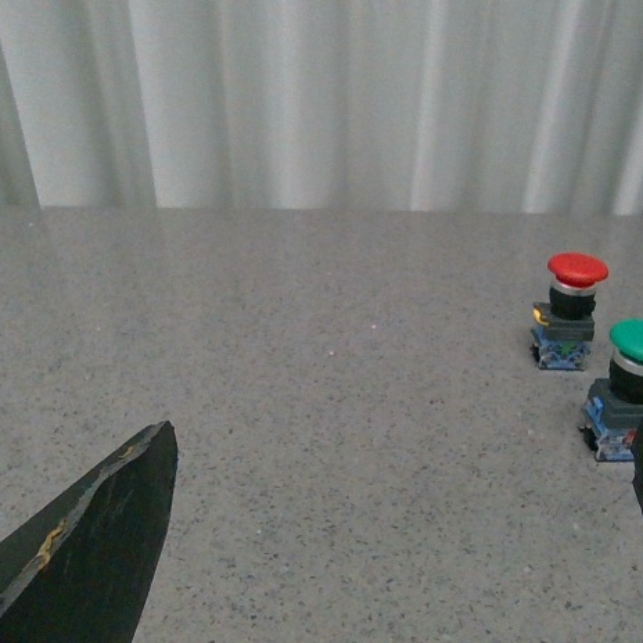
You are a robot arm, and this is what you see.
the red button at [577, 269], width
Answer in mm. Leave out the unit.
36
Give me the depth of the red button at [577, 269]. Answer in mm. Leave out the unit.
354
